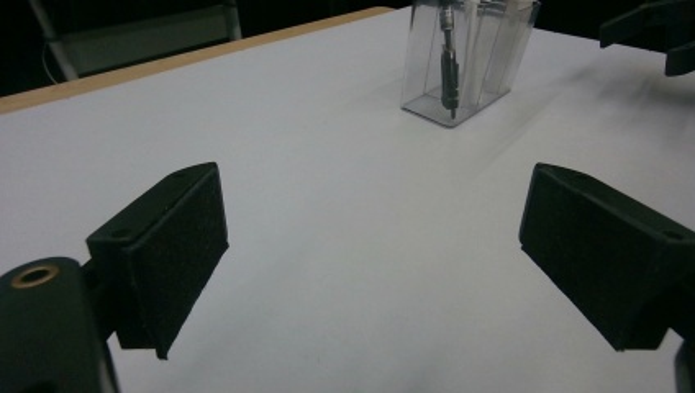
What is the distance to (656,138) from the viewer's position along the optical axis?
310 millimetres

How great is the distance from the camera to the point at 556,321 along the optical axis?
0.175 m

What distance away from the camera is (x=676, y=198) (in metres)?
0.248

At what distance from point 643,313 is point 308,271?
0.153 metres

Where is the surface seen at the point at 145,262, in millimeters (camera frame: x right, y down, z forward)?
(-36, 12, 64)

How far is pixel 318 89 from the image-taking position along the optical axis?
1.246ft

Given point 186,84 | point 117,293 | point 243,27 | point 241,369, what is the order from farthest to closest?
1. point 243,27
2. point 186,84
3. point 241,369
4. point 117,293

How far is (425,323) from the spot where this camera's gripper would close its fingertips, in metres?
0.091

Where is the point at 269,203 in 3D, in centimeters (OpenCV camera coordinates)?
(-5.2, 0.5, 23.9)

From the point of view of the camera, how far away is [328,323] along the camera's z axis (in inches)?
6.82

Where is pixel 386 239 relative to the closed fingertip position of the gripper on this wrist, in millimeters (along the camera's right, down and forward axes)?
(13, 24, 104)

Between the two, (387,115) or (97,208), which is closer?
(97,208)

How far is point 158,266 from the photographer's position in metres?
0.067

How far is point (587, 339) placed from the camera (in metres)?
0.168

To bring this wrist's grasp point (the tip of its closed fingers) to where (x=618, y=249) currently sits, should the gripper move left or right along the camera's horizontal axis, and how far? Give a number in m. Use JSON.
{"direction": "right", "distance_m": 0.044}

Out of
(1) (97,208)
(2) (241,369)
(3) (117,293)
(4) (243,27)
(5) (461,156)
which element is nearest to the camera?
(3) (117,293)

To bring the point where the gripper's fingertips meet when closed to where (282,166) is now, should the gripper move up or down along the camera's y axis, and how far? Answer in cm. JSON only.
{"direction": "up", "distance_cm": 2.5}

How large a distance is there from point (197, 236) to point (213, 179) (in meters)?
0.015

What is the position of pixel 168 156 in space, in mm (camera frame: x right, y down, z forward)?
(-142, -32, 280)

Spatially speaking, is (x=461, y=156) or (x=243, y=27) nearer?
(x=461, y=156)

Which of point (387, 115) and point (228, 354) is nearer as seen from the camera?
point (228, 354)

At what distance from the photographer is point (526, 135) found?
0.312 meters

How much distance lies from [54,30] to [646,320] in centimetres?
182.7

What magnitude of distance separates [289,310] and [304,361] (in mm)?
27

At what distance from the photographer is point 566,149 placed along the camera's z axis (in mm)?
296

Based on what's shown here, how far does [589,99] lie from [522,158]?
0.158 meters

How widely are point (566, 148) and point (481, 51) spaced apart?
109 mm
